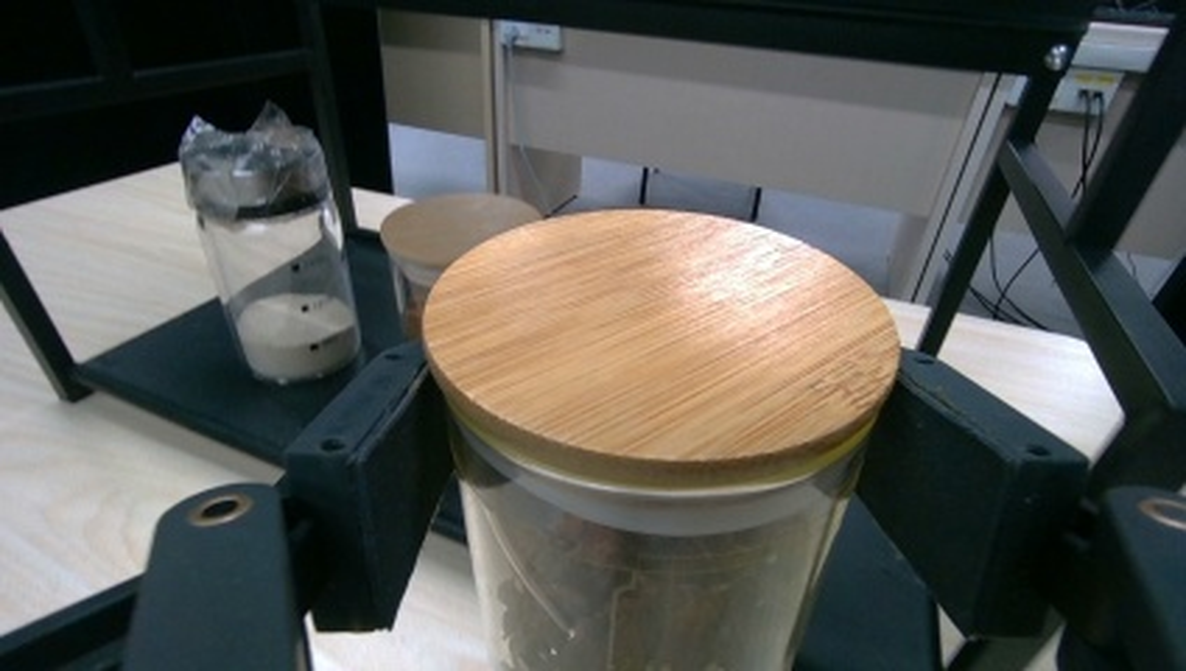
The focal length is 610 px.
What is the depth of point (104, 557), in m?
0.225
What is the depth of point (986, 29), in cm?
23.9
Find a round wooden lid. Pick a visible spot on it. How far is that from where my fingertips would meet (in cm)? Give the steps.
Where the fingertips would meet: at (640, 371), depth ≈ 11.2 cm
Round wooden lid: at (661, 345), depth ≈ 6.9 cm
Ahead = object depth - fingertip depth = 6.9 - 11.2 = -4.3 cm
Right of the fingertips ≈ -0.1 cm
Down from the fingertips ≈ -0.5 cm
Straight-line distance = √(ahead² + right² + down²) = √((-4.3)² + (-0.1)² + (-0.5)²) = 4.3 cm
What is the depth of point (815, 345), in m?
0.069
